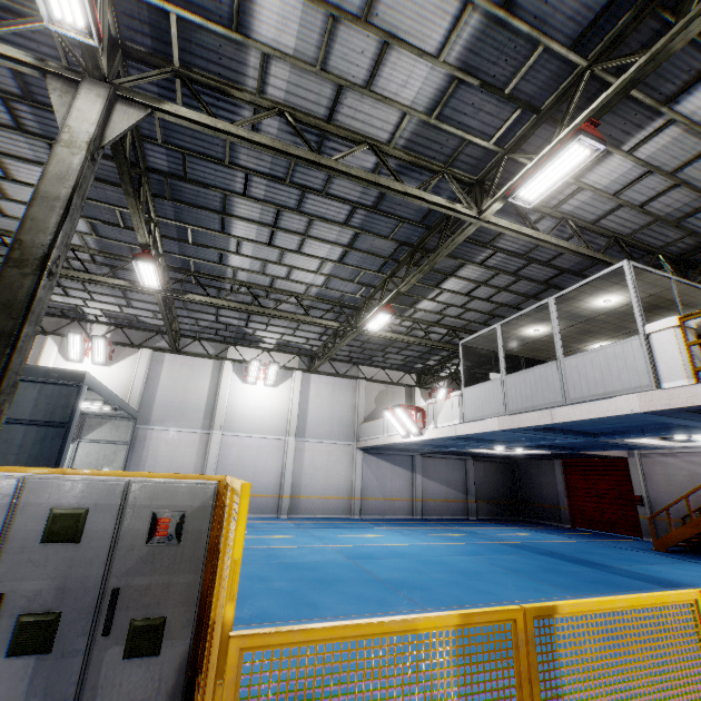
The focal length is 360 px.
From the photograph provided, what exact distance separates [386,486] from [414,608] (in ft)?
49.2

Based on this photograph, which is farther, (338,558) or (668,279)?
(338,558)

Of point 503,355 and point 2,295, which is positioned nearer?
point 2,295

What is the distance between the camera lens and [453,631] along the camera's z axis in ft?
19.0

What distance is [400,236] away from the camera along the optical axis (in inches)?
424

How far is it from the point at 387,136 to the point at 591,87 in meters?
3.77

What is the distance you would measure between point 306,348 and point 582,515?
18.4 metres

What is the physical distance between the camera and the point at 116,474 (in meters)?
3.53

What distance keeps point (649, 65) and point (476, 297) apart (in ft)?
30.3

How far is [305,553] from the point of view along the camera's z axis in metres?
10.8

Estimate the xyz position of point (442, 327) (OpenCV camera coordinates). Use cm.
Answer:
(431, -107, 1667)

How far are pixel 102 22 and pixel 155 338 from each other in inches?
624

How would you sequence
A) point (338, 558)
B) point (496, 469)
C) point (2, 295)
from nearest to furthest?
point (2, 295), point (338, 558), point (496, 469)

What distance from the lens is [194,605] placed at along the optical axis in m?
2.85

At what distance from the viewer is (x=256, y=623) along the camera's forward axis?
225 inches

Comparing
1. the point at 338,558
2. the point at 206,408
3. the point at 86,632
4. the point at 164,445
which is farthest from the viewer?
the point at 206,408

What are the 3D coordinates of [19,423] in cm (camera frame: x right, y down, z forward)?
(-794, 175, 857)

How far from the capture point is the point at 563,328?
37.9 ft

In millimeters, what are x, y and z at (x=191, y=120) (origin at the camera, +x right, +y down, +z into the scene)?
(-2761, -4004, 6212)

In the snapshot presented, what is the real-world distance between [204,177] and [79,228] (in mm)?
5327

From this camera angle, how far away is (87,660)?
2573 mm

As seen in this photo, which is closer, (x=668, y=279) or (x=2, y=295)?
(x=2, y=295)

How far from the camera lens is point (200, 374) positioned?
19434 millimetres
